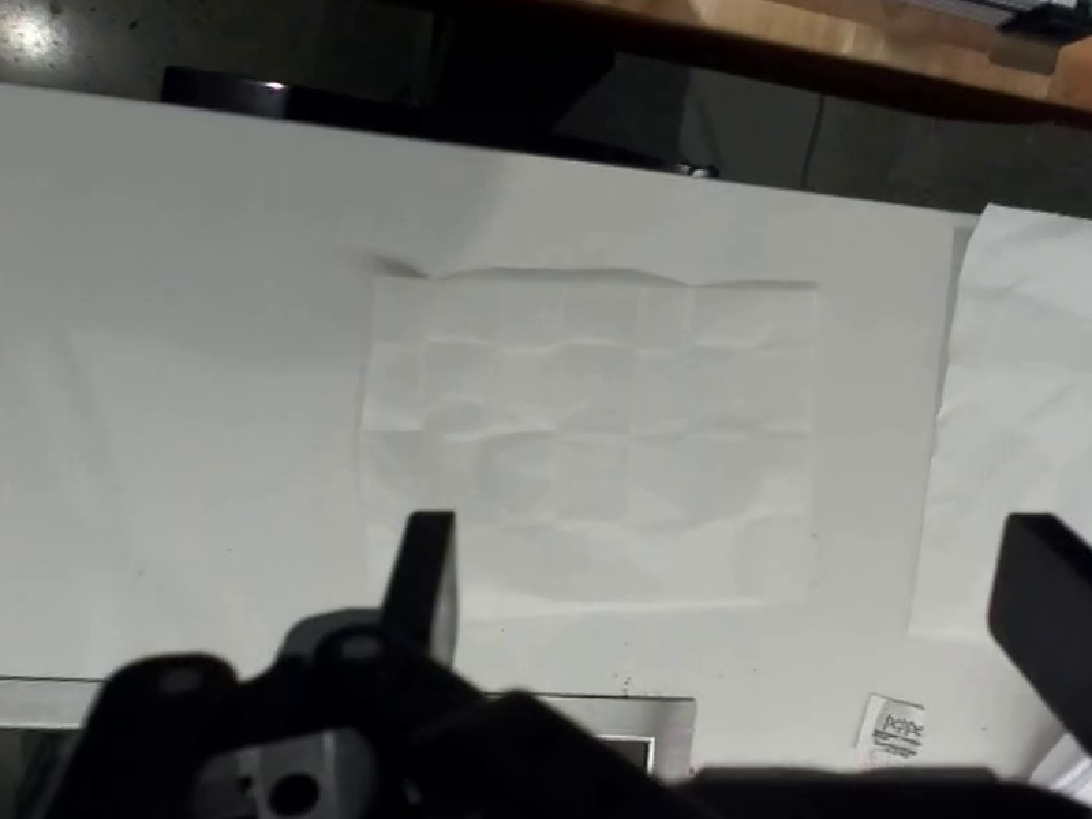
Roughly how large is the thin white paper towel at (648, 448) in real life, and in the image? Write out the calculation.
Actual size ≈ 17.6 cm
Edges: (359, 441), (811, 452)
Apparent size = √((811 − 359)² + (452 − 441)²) = 452 px
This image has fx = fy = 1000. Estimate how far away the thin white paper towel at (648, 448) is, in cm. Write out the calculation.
Depth = focal length × actual size ÷ apparent size = 1000 × 17.6 ÷ 452 = 38.9 cm
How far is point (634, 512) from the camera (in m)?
0.388
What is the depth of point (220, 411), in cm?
35.7
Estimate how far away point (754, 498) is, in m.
0.396
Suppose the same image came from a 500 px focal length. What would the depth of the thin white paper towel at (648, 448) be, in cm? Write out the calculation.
Depth = focal length × actual size ÷ apparent size = 500 × 17.6 ÷ 452 = 19.5 cm
